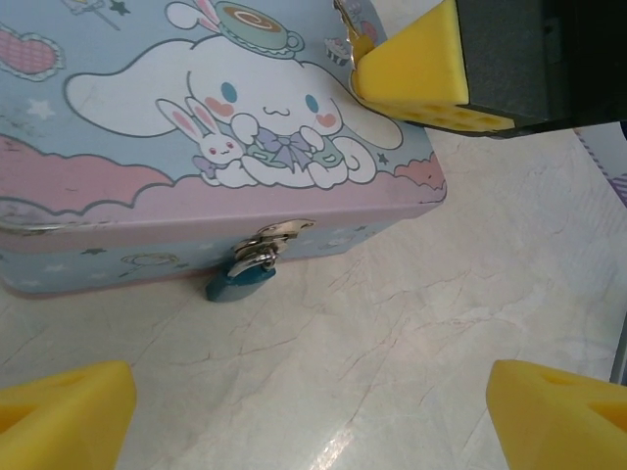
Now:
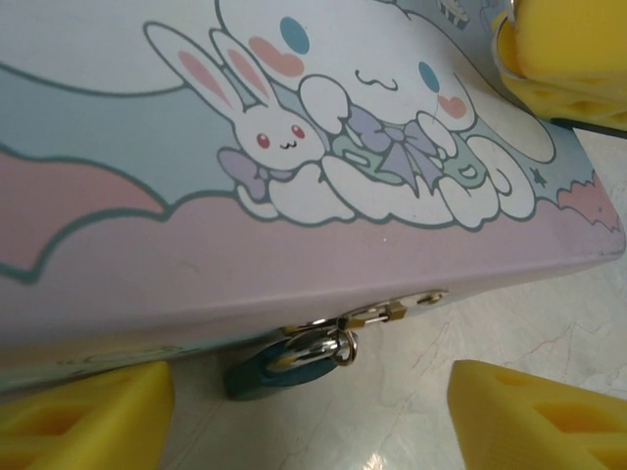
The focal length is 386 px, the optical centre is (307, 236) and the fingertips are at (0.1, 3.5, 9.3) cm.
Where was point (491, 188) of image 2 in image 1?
[344, 166]
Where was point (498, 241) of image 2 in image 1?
[341, 195]
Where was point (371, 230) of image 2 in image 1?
[265, 189]
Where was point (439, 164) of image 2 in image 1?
[310, 155]
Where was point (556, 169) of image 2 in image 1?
[400, 153]
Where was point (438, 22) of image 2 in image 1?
[324, 64]
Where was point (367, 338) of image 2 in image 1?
[296, 265]
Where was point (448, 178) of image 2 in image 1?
[314, 163]
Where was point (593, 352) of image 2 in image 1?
[482, 291]
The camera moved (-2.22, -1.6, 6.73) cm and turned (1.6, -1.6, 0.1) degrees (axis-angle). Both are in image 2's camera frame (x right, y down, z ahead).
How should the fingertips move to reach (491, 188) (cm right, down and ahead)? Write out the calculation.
Same point in image 1: (344, 166)
Lens distortion: small
With the camera's turn undone = (344, 166) rotated by (-1.6, 1.6, -0.1) degrees = (355, 177)
Shift in x = 355 - 491 = -136 px
Pixels from centre = 355 - 307 = 48 px
Depth = (focal length * move right - pixels from centre * move ahead) / shift = (386 * (-2.22) - 48 * 6.73) / (-136) = (-856.92 - 323.04) / (-136) = -1179.96 / (-136) = 8.7 cm
Right of the camera = (x - centre x) * depth / focal length = (491 - 307) * 8.7 / 386 = 4.1 cm
Down from the camera = (y - centre y) * depth / focal length = (188 - 236) * 8.7 / 386 = -1.1 cm
From the fingertips = (right, down, depth) - fingertips = (4.1, -1.1, 8.7) - (0.1, 3.5, 9.3) = (4.0, -4.6, -0.6) cm
Would the fingertips close on that exact spot? no
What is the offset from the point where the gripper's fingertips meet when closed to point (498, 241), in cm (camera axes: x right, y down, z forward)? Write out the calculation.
Same point in image 1: (341, 195)
Lens distortion: small
With the camera's turn undone = (341, 195) rotated by (-1.6, 1.6, -0.1) degrees = (352, 206)
Shift in x = 352 - 498 = -146 px
Pixels from centre = 352 - 307 = 45 px
Depth = (focal length * move right - pixels from centre * move ahead) / shift = (386 * (-2.22) - 45 * 6.73) / (-146) = (-856.92 - 302.85) / (-146) = -1159.77 / (-146) = 7.9 cm
Right of the camera = (x - centre x) * depth / focal length = (498 - 307) * 7.9 / 386 = 3.9 cm
Down from the camera = (y - centre y) * depth / focal length = (241 - 236) * 7.9 / 386 = 0.1 cm
From the fingertips = (right, down, depth) - fingertips = (3.9, 0.1, 7.9) - (0.1, 3.5, 9.3) = (3.8, -3.4, -1.4) cm
Would the fingertips close on that exact spot? no
